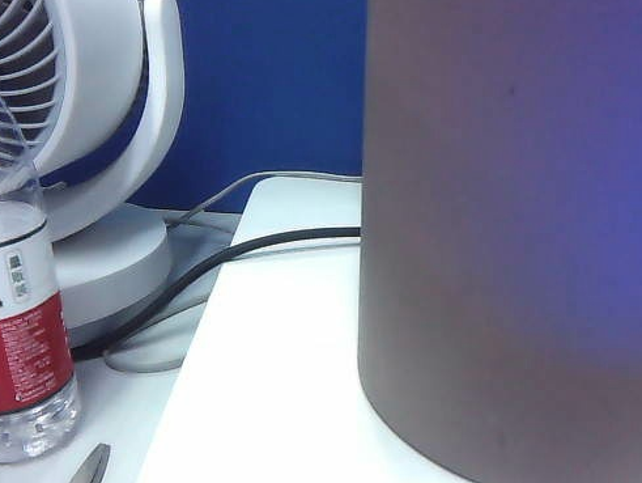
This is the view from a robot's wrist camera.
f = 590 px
* **the spot at pixel <34, 41> distance from lens:** 0.333 meters
* **the spot at pixel <141, 295> distance from lens:** 0.418 meters
* **the spot at pixel <544, 43> distance from lens:** 0.168 meters
* **the spot at pixel <62, 202> distance from lens:** 0.425 meters
* **the spot at pixel <119, 149> distance from lens:** 0.442 meters
* **the spot at pixel <67, 321> distance from lens:** 0.381 meters
